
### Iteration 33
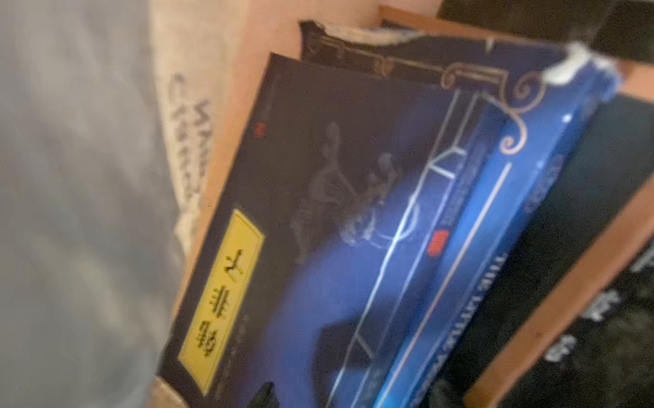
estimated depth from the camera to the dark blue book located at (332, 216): 11.3 centimetres
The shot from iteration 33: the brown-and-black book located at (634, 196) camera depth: 6.4 centimetres

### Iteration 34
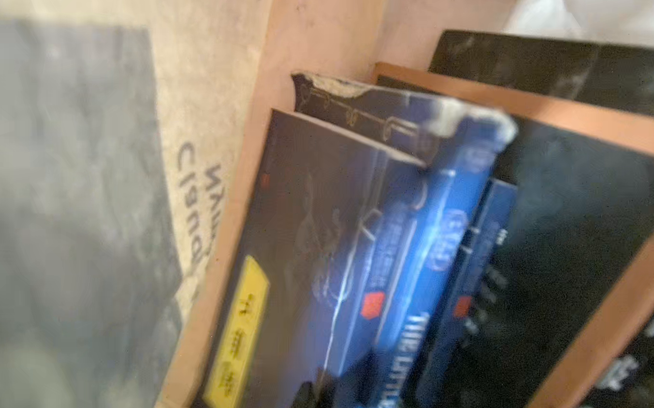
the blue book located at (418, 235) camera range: 8.7 centimetres
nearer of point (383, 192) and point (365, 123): point (383, 192)

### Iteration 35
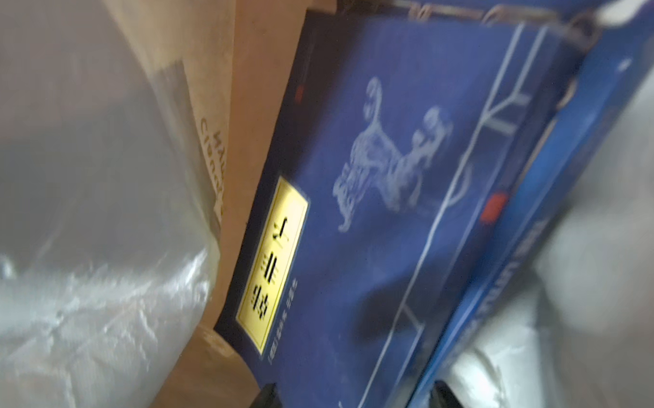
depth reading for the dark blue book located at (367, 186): 10.3 centimetres

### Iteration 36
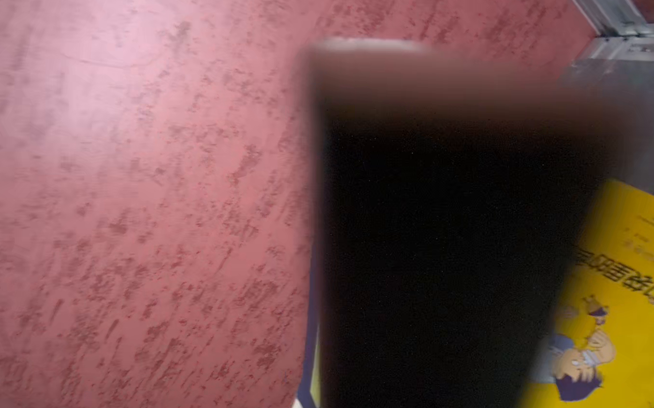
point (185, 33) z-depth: 43.4 centimetres
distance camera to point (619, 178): 31.7 centimetres
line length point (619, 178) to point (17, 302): 86.4 centimetres
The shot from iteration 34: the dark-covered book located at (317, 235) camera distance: 10.9 centimetres

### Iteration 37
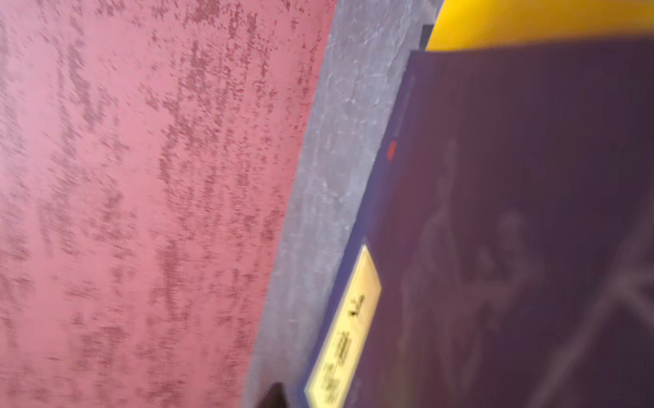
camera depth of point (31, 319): 38.8 centimetres
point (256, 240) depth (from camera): 44.6 centimetres
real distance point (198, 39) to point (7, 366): 42.2 centimetres

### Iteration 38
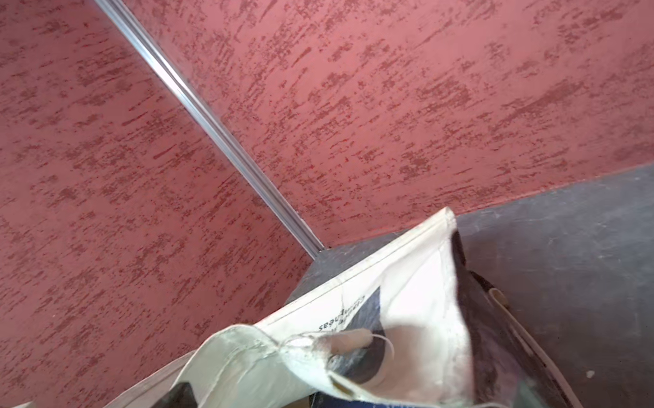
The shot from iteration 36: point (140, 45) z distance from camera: 43.5 centimetres
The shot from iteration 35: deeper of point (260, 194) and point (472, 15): point (260, 194)
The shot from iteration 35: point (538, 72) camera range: 6.5 centimetres
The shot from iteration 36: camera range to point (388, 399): 6.1 centimetres
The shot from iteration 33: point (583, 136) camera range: 7.2 centimetres
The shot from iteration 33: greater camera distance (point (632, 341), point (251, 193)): point (251, 193)
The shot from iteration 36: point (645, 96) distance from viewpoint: 33.6 centimetres
